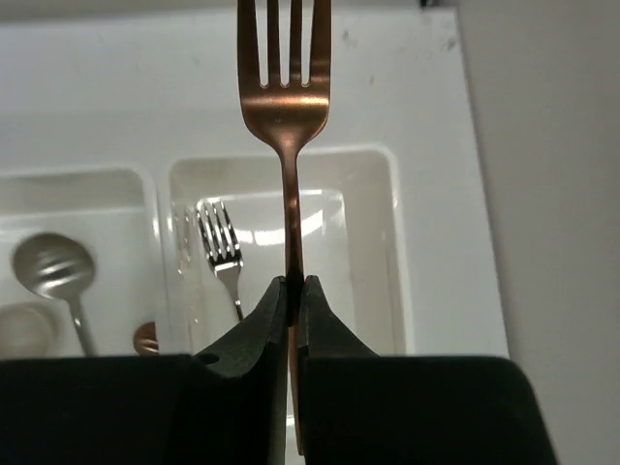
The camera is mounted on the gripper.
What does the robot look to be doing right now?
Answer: Sorting cutlery into a tray.
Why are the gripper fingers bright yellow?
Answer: They're black, not yellow.
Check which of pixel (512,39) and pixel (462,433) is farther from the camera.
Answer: I think pixel (512,39).
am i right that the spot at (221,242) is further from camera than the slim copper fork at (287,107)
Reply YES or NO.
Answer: YES.
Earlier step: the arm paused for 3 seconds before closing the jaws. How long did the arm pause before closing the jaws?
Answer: It paused for 3 seconds.
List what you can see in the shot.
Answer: Forks, spoons, white compartments, black gripper.
